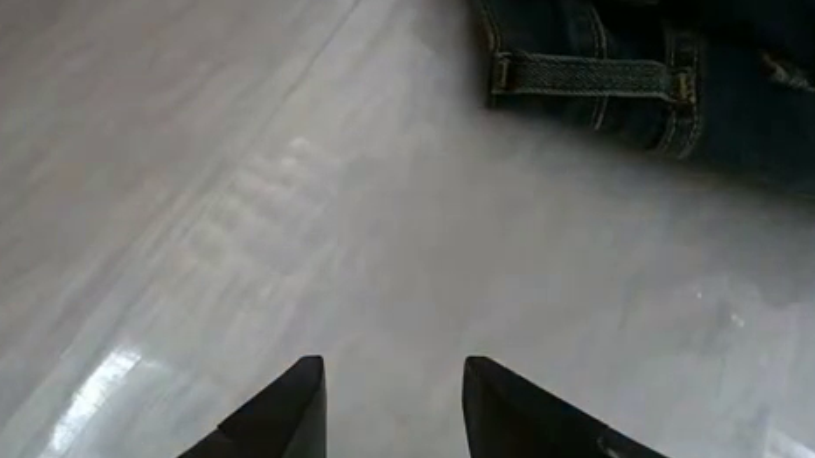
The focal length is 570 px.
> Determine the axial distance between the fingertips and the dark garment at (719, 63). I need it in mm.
About 116 millimetres.
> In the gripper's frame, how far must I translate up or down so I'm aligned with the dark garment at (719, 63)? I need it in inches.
2.4 inches up.
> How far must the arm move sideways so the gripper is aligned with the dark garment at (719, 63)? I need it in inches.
4.8 inches right.
